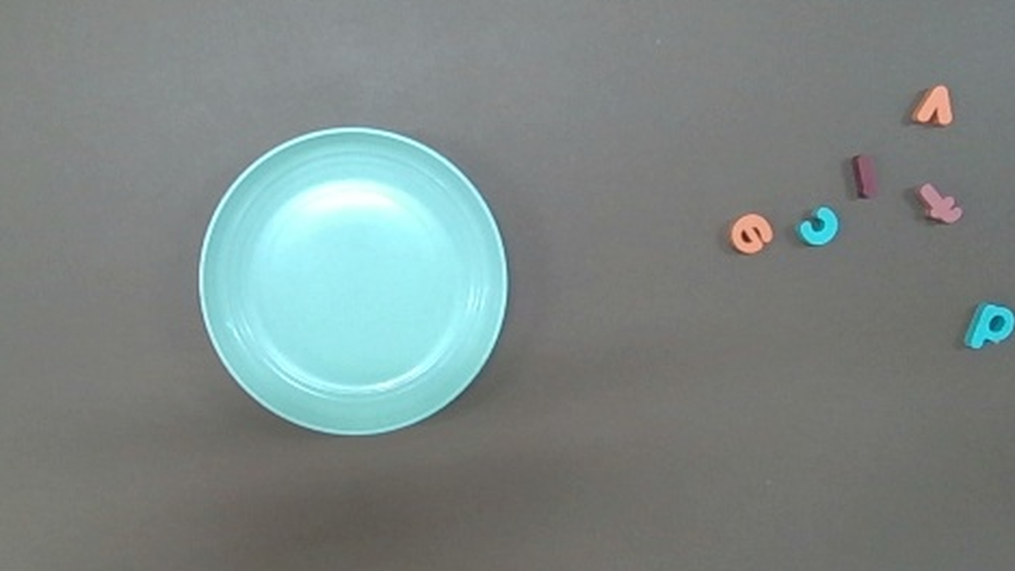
estimated width of the green plate (centimeters):
19.5
camera range to the green plate (centimeters):
55.2
